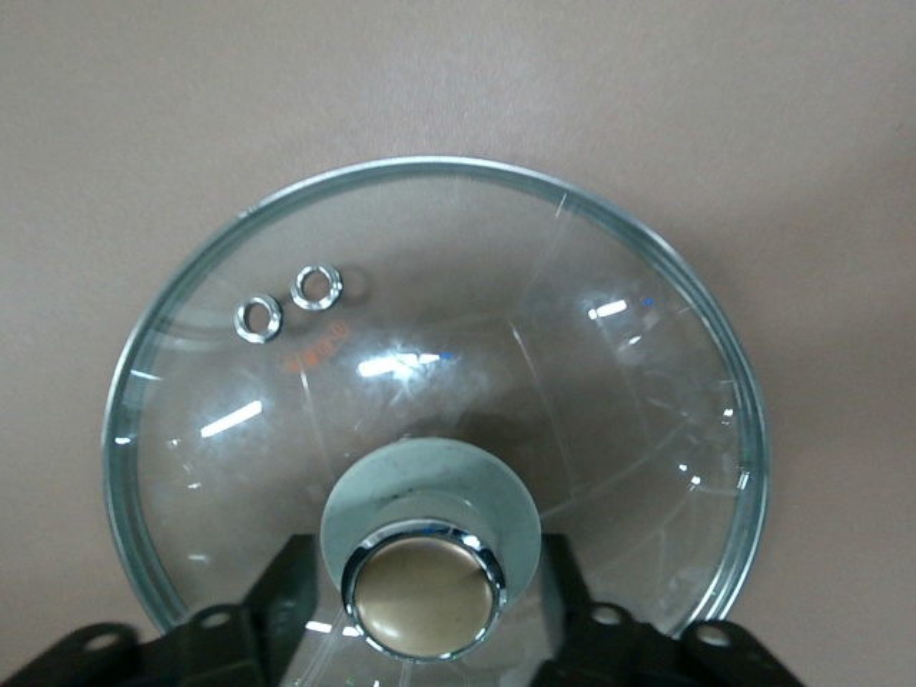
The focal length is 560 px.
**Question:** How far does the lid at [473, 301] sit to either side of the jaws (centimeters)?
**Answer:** right: 1.4

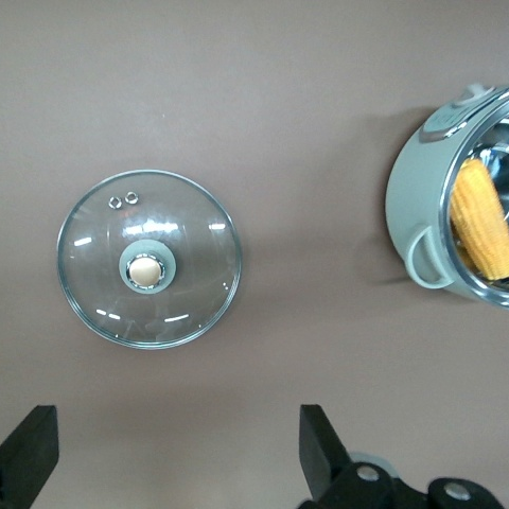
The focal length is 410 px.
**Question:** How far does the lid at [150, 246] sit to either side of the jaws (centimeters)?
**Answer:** left: 6.1

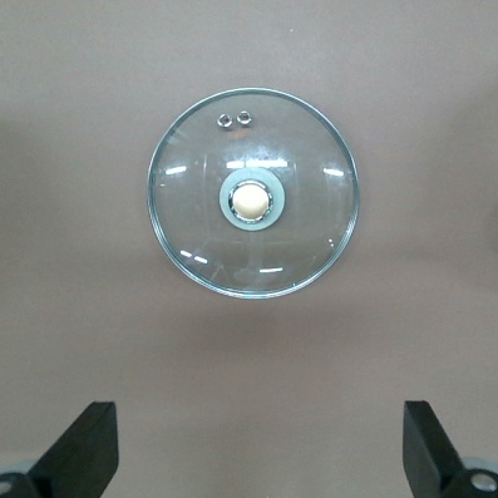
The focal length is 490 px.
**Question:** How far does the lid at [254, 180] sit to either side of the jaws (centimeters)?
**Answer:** left: 3.3

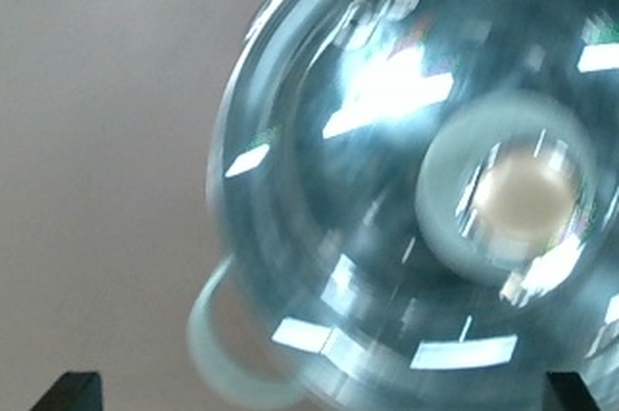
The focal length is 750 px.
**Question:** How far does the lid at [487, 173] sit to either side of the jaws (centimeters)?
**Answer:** right: 7.0

